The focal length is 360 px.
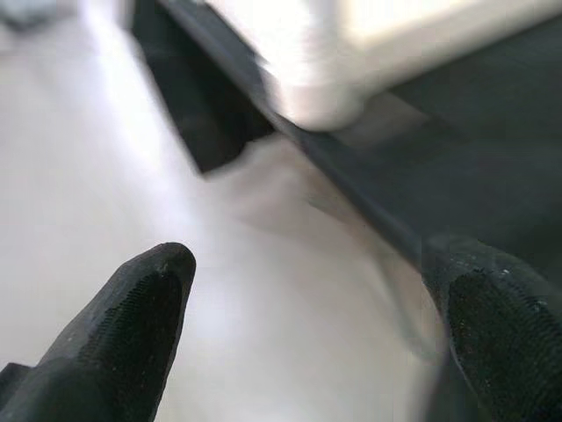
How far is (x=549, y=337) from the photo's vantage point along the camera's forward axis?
61 millimetres

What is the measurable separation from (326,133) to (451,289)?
6.28 inches

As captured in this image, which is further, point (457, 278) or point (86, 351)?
point (457, 278)

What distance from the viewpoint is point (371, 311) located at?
0.825m

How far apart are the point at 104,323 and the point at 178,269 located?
25mm

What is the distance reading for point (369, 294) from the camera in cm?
84.1

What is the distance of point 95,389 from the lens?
0.188 ft

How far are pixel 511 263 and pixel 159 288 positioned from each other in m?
0.075

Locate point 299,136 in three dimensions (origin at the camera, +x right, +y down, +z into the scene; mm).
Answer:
(11, -50, 234)

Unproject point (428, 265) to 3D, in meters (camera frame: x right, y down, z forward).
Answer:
(0.038, 0.014, 0.093)

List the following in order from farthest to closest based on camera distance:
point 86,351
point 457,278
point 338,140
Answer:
point 338,140, point 457,278, point 86,351

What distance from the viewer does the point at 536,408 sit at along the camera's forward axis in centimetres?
6.1

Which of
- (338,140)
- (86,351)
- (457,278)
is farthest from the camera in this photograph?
(338,140)

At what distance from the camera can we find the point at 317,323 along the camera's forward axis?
0.834 metres

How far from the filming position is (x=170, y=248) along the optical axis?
9.1cm

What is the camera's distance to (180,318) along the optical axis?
9.1cm

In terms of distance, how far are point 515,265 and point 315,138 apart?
16.5 centimetres

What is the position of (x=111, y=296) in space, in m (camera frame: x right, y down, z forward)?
(-0.033, 0.016, 0.070)

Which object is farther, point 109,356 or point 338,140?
point 338,140

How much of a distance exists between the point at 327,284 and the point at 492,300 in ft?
2.647

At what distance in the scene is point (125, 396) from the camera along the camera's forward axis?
63mm

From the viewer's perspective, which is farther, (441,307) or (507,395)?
(441,307)
